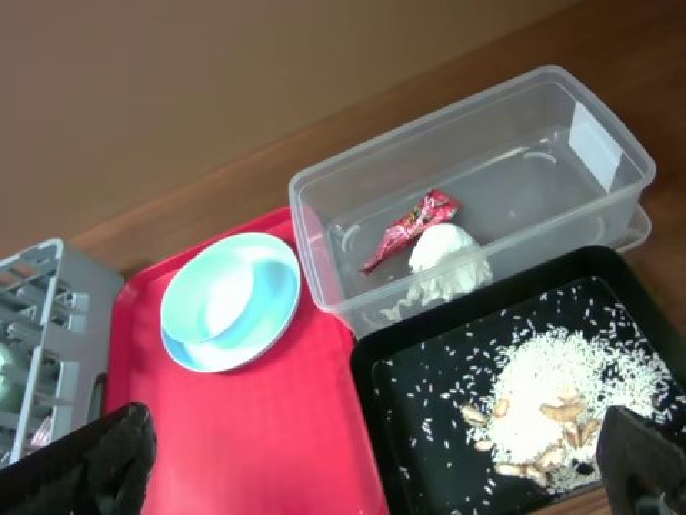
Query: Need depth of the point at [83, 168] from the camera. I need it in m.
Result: Estimated at 0.694m.
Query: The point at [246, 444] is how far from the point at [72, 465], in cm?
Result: Roughly 43.3cm in a straight line.
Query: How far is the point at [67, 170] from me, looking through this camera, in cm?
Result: Roughly 69.3cm from the viewpoint.
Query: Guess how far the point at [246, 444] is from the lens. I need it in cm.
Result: I'd say 47.4cm.
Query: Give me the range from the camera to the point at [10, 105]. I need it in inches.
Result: The depth is 23.9in.
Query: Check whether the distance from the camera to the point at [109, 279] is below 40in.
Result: yes
